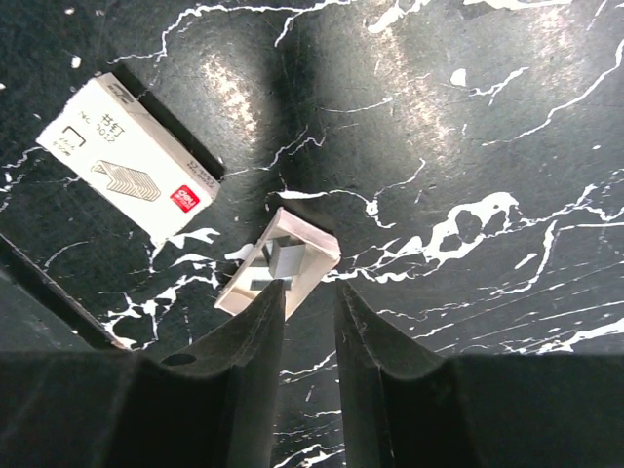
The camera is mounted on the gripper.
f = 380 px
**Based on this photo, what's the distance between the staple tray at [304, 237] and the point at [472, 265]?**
My estimate is 8.0 cm.

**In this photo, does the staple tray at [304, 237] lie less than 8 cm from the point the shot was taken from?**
Nope.

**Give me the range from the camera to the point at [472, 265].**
Maybe 17.6 cm.

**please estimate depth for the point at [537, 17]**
The point at [537, 17] sits about 12.4 cm away.

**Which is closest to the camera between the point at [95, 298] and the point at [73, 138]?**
Closer: the point at [73, 138]

